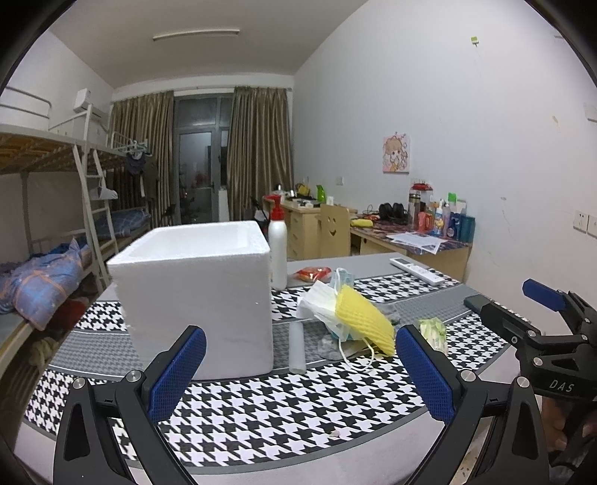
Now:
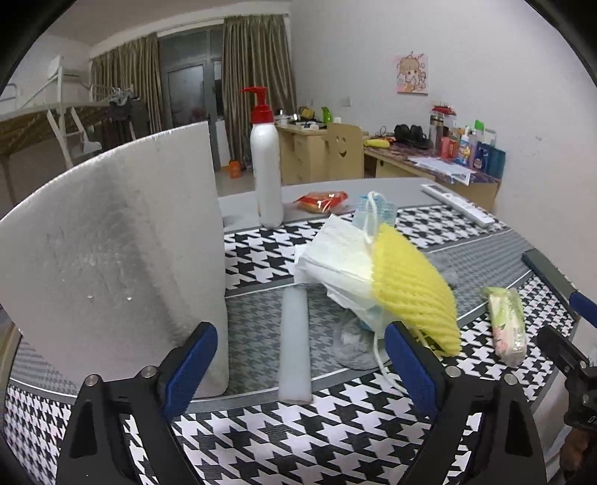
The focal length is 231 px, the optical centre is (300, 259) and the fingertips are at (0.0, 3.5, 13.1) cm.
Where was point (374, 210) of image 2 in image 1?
[339, 278]
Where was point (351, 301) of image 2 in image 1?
[326, 319]
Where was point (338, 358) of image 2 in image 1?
[320, 353]
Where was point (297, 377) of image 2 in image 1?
[298, 360]
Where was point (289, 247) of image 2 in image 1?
[291, 302]
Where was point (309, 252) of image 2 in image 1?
[305, 297]
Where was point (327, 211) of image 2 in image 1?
[316, 280]
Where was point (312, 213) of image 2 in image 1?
[306, 282]
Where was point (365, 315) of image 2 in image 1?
[333, 326]
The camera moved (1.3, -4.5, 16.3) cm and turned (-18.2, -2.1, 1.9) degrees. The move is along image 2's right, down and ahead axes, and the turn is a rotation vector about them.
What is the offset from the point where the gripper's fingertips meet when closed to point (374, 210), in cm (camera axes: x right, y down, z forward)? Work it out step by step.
Match in image 1: (339, 278)
Lens distortion: too large to triangulate
Depth by eye ≈ 16.3 cm
Right of the camera ≈ 5.5 cm
Down from the camera ≈ -3.6 cm
From the fingertips = (right, down, depth) - fingertips = (5.5, -3.6, 16.3) - (0.0, 3.5, 13.1) = (5.5, -7.1, 3.2) cm
Between the fingers? no
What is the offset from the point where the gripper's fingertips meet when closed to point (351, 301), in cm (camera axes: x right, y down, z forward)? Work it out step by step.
Match in image 1: (326, 319)
Lens distortion: small
Without the rotation = (326, 319) rotated by (18.2, 2.1, -1.9) degrees = (335, 243)
Disparity in y = 243 - 301 = -58 px
Pixels from centre = 243 - 259 = -16 px
Depth = (focal length · move down - pixels from centre · move ahead) / disparity = (231 · (-4.5) - (-16) · 16.3) / (-58) = (-1039.5 - (-260.8)) / (-58) = -778.7 / (-58) = 13.4 cm
Right of the camera = (x - centre x) · depth / focal length = (351 - 300) · 13.4 / 231 = 3.0 cm
Down from the camera = (y - centre y) · depth / focal length = (301 - 259) · 13.4 / 231 = 2.4 cm
From the fingertips = (right, down, depth) - fingertips = (3.0, 2.4, 13.4) - (0.0, 3.5, 13.1) = (3.0, -1.1, 0.3) cm
Between the fingers? maybe
